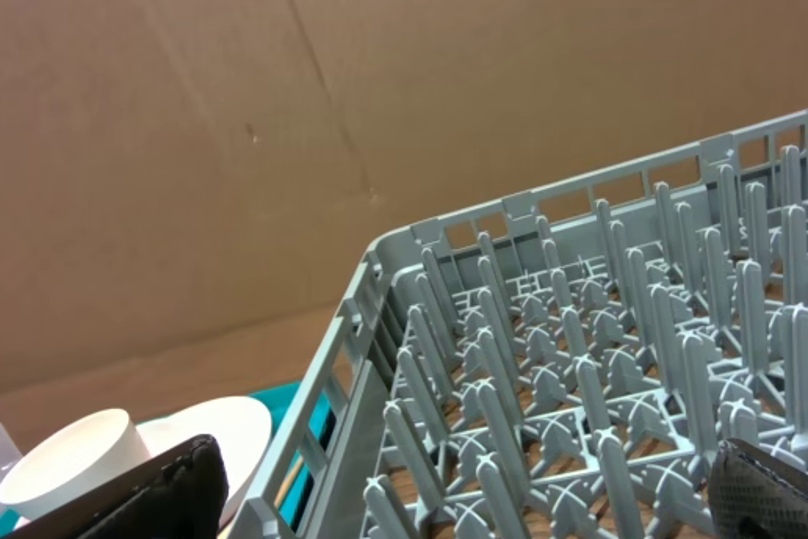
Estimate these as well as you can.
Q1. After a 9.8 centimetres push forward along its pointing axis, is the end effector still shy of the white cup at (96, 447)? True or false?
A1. true

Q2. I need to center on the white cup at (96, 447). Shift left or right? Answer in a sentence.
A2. Relative to the end effector, the white cup at (96, 447) falls on the left.

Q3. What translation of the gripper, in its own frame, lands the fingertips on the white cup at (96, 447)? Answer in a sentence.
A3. The hand-frame displacement from the fingertips to the white cup at (96, 447) is 23.9 centimetres left, 16.2 centimetres down and 17.6 centimetres forward.

